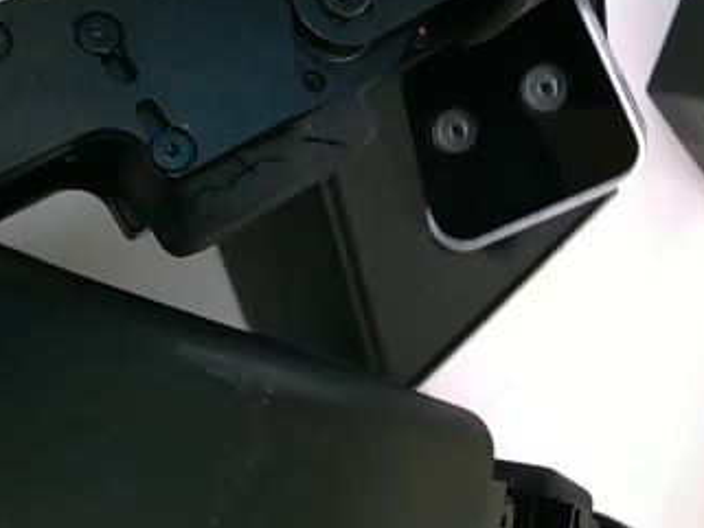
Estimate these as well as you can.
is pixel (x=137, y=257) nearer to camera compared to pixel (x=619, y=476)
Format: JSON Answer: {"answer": true}
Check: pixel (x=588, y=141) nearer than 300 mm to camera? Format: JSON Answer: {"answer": true}
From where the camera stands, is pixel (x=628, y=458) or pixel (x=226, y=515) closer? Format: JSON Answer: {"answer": "pixel (x=226, y=515)"}
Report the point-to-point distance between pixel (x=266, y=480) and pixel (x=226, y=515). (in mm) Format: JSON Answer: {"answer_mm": 4}
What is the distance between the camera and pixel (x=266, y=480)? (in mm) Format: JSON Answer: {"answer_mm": 72}
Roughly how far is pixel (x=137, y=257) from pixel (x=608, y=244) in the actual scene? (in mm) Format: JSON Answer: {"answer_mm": 188}
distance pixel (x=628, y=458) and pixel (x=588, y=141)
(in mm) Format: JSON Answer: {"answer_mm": 247}
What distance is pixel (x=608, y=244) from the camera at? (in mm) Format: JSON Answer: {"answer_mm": 297}
